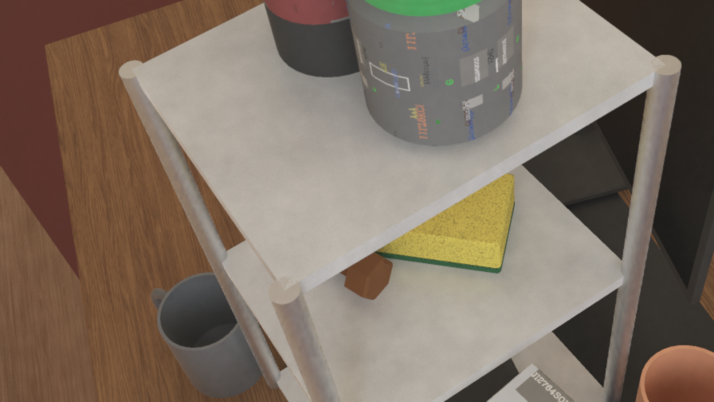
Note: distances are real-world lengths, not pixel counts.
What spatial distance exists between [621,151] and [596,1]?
13.9cm

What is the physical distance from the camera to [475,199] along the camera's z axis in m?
0.663

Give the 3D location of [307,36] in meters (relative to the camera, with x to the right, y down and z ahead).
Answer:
(-0.028, -0.091, 0.503)

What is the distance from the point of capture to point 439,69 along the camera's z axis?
431 millimetres

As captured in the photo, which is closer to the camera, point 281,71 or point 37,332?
point 281,71

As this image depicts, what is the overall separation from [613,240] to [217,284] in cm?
39.9

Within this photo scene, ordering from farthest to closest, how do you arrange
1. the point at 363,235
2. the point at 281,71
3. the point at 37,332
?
the point at 37,332
the point at 281,71
the point at 363,235

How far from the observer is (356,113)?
505mm

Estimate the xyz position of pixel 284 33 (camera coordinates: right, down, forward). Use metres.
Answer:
(-0.041, -0.095, 0.512)

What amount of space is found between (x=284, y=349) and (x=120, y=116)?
1.925 ft

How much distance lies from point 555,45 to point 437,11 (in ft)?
0.433

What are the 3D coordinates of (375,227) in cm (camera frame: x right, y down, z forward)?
(0.9, 1.3, 45.4)

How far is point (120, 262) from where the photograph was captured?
0.995m

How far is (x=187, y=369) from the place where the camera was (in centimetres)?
84.2

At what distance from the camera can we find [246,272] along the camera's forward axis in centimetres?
69.7

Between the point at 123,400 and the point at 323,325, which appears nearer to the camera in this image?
the point at 323,325

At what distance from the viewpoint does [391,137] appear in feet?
1.606

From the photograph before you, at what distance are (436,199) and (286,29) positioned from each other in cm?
13.3

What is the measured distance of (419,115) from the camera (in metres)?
0.458

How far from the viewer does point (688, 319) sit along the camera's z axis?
853mm

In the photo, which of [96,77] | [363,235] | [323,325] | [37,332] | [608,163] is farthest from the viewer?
[37,332]

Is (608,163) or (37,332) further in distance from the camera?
(37,332)

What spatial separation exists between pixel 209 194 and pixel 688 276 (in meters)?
0.535
